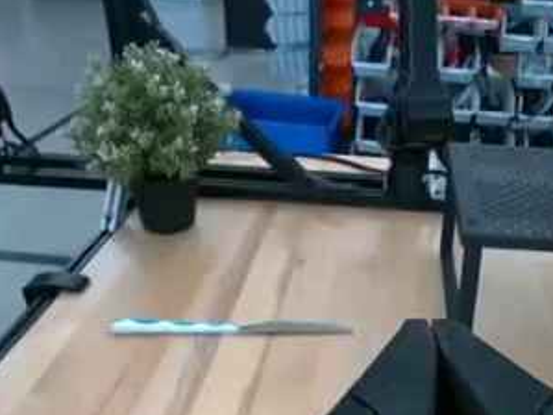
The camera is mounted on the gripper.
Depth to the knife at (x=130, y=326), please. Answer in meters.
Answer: 0.566 m.
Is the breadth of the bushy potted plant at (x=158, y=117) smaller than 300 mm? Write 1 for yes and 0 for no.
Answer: 1
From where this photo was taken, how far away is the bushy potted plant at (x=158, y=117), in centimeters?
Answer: 63.0 cm.
